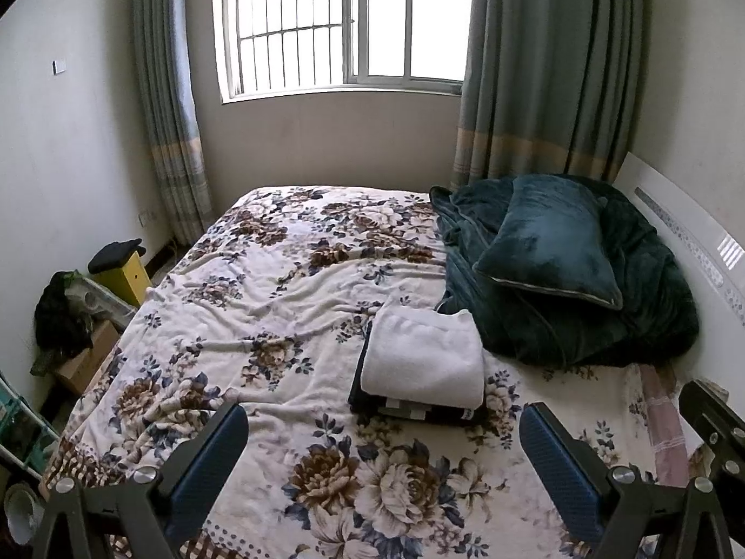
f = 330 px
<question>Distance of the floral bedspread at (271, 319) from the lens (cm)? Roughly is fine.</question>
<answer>It's about 90 cm away.</answer>
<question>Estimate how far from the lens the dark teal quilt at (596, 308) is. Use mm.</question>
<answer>It's roughly 719 mm from the lens.</answer>
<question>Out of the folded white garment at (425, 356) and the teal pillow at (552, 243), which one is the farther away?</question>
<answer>That's the teal pillow.</answer>
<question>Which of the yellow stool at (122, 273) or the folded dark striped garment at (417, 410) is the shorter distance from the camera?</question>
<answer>I'd say the folded dark striped garment.</answer>
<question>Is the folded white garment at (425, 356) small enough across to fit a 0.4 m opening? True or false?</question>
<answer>True</answer>
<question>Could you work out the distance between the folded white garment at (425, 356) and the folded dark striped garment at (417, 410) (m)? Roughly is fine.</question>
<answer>Roughly 0.11 m in a straight line.</answer>
